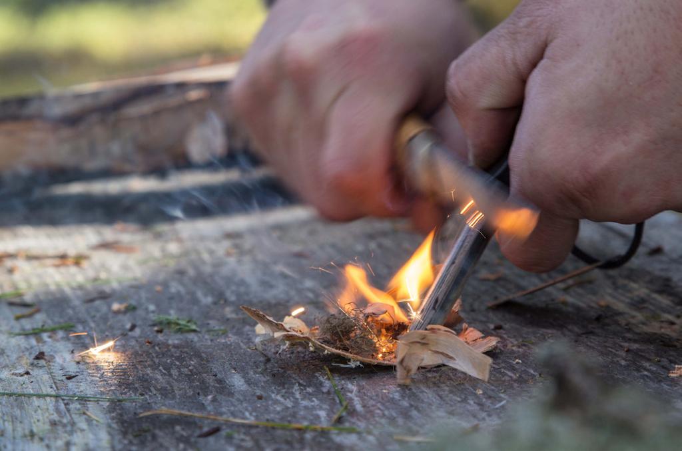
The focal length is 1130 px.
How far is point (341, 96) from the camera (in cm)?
38.7
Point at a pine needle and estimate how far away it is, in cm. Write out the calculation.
Location: (255, 423)
Edges: (142, 413), (361, 431)
Size in the image = √((361 - 142)² + (431 - 413)²) = 220 px
Physical size ≈ 5.9 cm
Distance from the camera = focal length · physical size / size in the image = 1130 · 5.9 / 220 = 30.3 cm
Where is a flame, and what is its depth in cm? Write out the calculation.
Location: (396, 287)
Edges: (340, 306), (432, 270)
Size in the image = √((432 - 340)² + (306 - 270)²) = 99 px
Physical size ≈ 3.2 cm
Distance from the camera = focal length · physical size / size in the image = 1130 · 3.2 / 99 = 36.5 cm
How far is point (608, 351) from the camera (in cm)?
35.2
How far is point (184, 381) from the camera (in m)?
0.336
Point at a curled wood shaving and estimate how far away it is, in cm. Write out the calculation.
Location: (407, 346)
Edges: (256, 328), (491, 359)
Size in the image = √((491 - 256)² + (359 - 328)²) = 237 px
Physical size ≈ 7.0 cm
Distance from the camera = focal length · physical size / size in the image = 1130 · 7.0 / 237 = 33.4 cm
